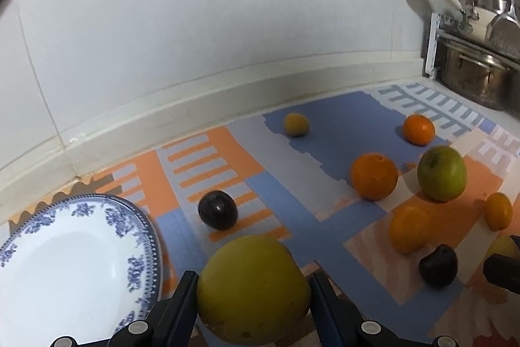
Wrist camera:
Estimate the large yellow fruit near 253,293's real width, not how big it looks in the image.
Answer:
45 mm.
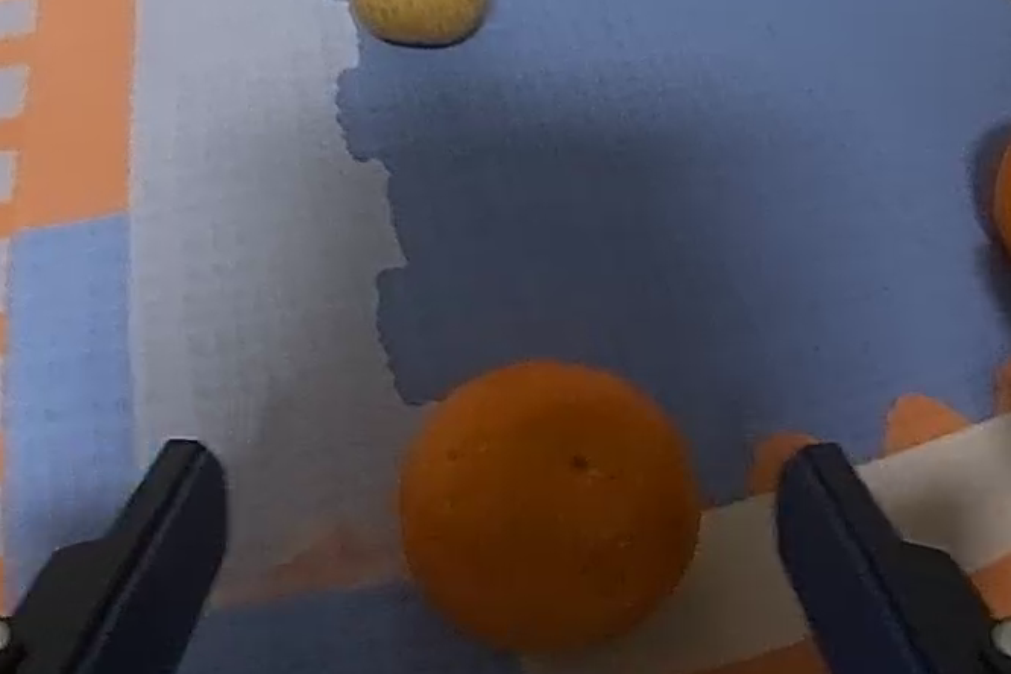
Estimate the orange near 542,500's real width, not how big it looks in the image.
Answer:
38 mm.
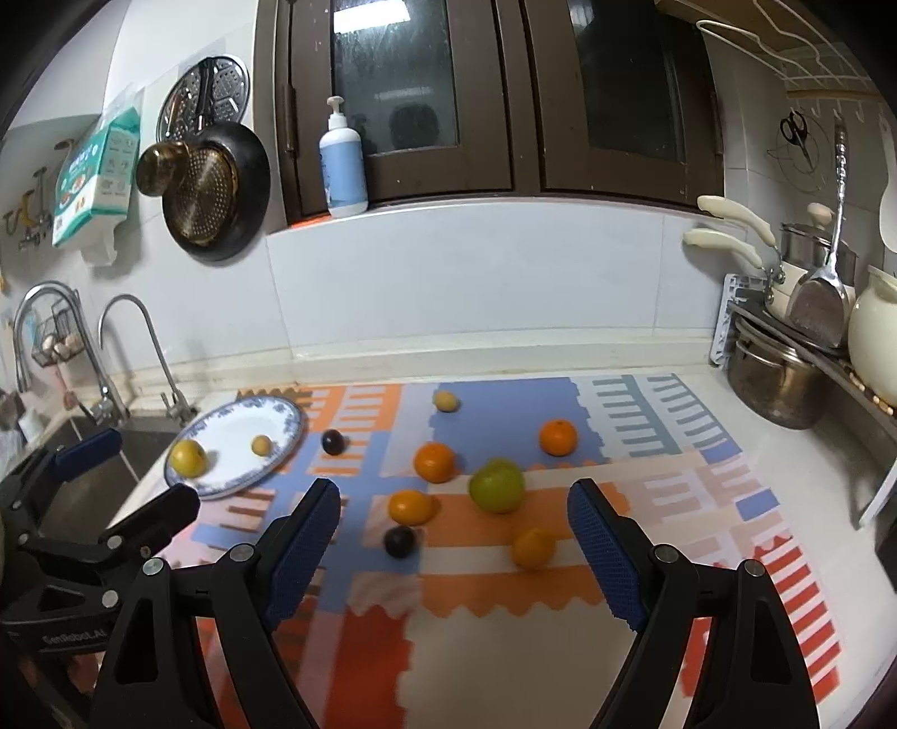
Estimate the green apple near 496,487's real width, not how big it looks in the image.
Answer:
46 mm.
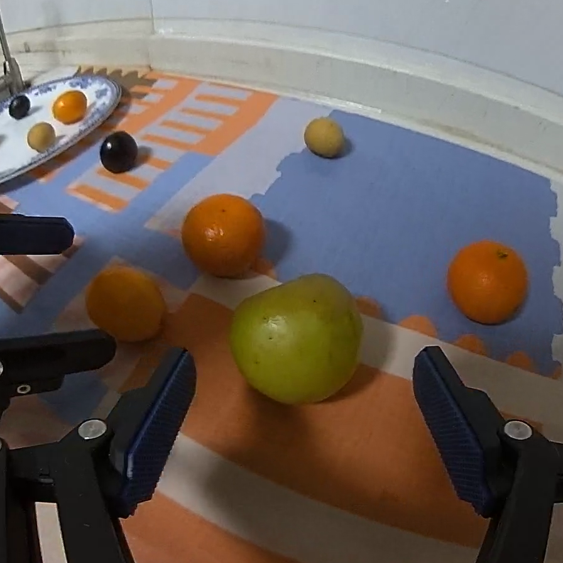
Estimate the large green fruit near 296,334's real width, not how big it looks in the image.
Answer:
47 mm.
